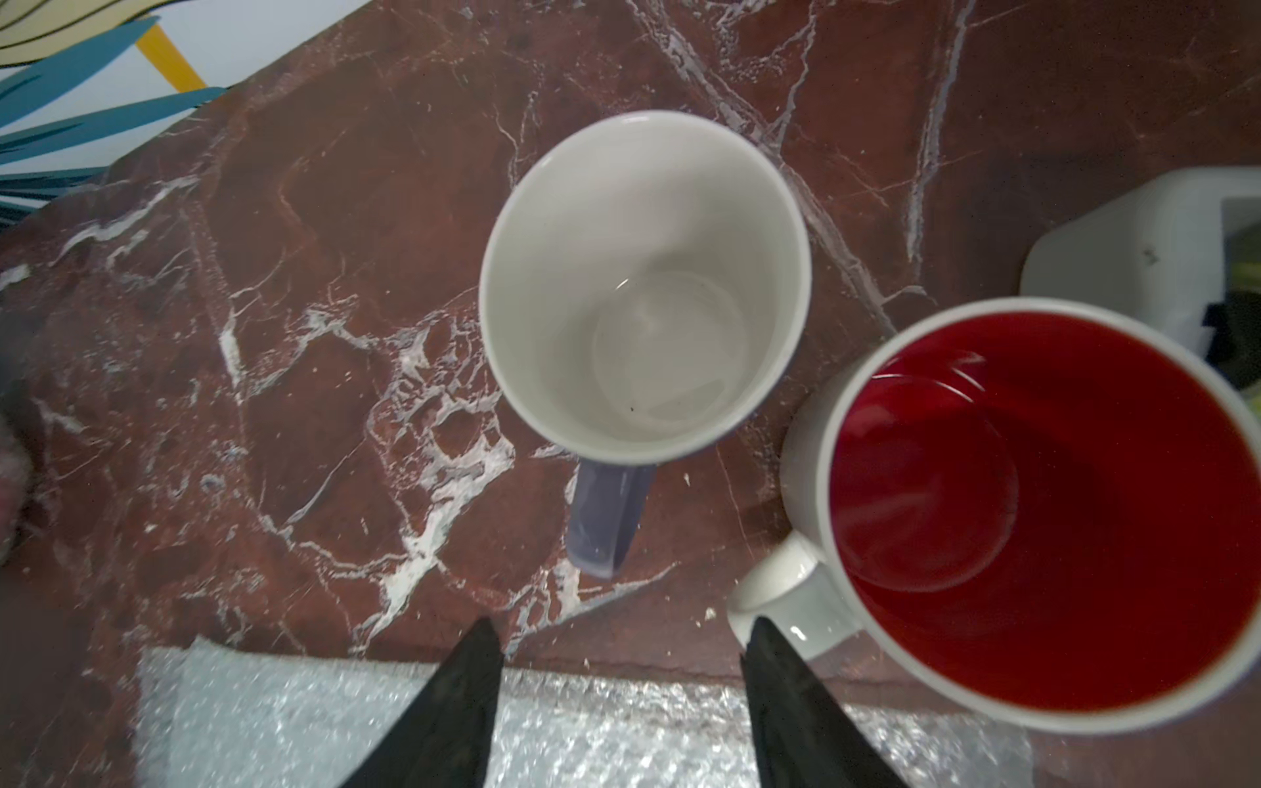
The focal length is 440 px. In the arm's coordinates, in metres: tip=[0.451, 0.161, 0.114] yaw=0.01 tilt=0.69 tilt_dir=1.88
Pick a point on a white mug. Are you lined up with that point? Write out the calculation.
White mug: pixel (798, 589)
Where the gripper would land if lowered vertically: (674, 563)
Offset right in the image ≈ 0.040 m
Offset up in the image ≈ 0.006 m (measured in the arm's xy plane; from this camera angle, the point appears below the landing spot)
Image right, in the arm's axes = (cos(yaw), sin(yaw)) = (cos(0.01), sin(0.01)) = (1.000, 0.010)
Image up, in the arm's axes = (-sin(yaw), cos(yaw)) = (-0.010, 1.000)
Move = offset right * image right + offset up * image up = 0.040 * (1.000, 0.010) + 0.006 * (-0.010, 1.000) = (0.040, 0.006) m
Goal = tip + move = (0.451, 0.161) + (0.040, 0.006) = (0.491, 0.167) m
Length of the move = sqrt(0.040^2 + 0.006^2) = 0.040 m
Lined up (within 0.02 m)? 0.040 >= 0.02, so no
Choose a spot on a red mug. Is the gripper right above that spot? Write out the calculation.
Red mug: pixel (1022, 469)
Where the gripper would land if lowered vertically: (674, 563)
Offset right in the image ≈ 0.119 m
Offset up in the image ≈ 0.036 m
Image right, in the arm's axes = (cos(yaw), sin(yaw)) = (cos(0.01), sin(0.01)) = (1.000, 0.010)
Image up, in the arm's axes = (-sin(yaw), cos(yaw)) = (-0.010, 1.000)
Move = offset right * image right + offset up * image up = 0.119 * (1.000, 0.010) + 0.036 * (-0.010, 1.000) = (0.119, 0.037) m
Goal = tip + move = (0.451, 0.161) + (0.119, 0.037) = (0.570, 0.198) m
Length of the move = sqrt(0.119^2 + 0.037^2) = 0.125 m
Lined up (within 0.02 m)? 0.125 >= 0.02, so no
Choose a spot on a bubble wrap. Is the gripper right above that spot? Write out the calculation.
Bubble wrap: pixel (243, 718)
Where the gripper would land if lowered vertically: (674, 563)
Offset right in the image ≈ -0.218 m
Offset up in the image ≈ -0.081 m
Image right, in the arm's axes = (cos(yaw), sin(yaw)) = (cos(0.01), sin(0.01)) = (1.000, 0.010)
Image up, in the arm's axes = (-sin(yaw), cos(yaw)) = (-0.010, 1.000)
Move = offset right * image right + offset up * image up = -0.218 * (1.000, 0.010) + (-0.081) * (-0.010, 1.000) = (-0.217, -0.083) m
Goal = tip + move = (0.451, 0.161) + (-0.217, -0.083) = (0.234, 0.078) m
Length of the move = sqrt((-0.217)^2 + (-0.083)^2) = 0.232 m
Lined up (within 0.02 m)? 0.232 >= 0.02, so no
